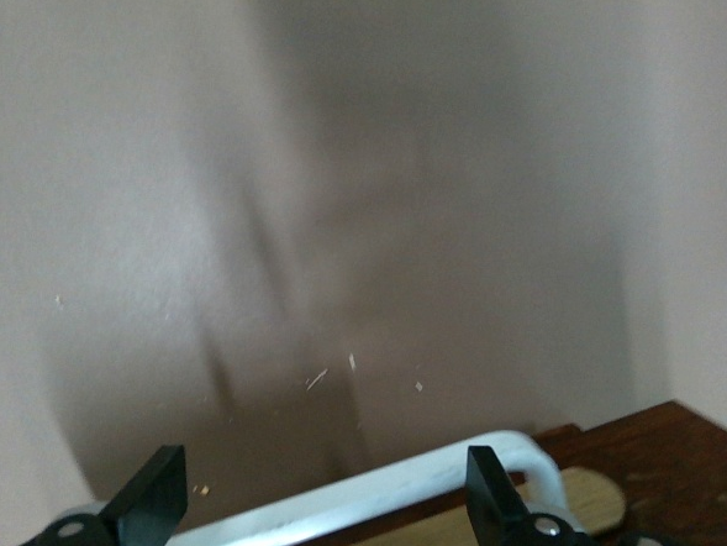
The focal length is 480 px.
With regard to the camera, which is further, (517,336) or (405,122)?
(517,336)

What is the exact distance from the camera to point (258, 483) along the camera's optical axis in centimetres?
30.2

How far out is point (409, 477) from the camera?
0.540 feet

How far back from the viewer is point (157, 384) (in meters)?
0.28

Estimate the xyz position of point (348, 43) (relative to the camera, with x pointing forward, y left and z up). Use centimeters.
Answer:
(25.7, 0.8, 12.3)

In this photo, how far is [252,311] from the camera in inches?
10.96

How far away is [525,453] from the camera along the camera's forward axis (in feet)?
0.59

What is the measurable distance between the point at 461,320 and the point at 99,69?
0.802ft

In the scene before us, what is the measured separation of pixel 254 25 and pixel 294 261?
4.98 inches

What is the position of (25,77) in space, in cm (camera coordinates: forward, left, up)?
(23.4, 16.8, 9.7)

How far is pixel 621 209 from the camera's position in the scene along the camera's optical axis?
0.30 m

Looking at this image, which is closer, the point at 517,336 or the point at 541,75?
the point at 541,75

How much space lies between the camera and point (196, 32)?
0.24 m

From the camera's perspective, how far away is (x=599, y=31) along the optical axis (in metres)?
0.28

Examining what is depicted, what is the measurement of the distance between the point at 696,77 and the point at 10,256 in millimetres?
410

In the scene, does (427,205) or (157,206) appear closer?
(157,206)

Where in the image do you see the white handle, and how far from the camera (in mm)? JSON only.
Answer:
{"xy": [365, 500], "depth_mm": 159}

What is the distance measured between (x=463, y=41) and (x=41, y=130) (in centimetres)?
22.9
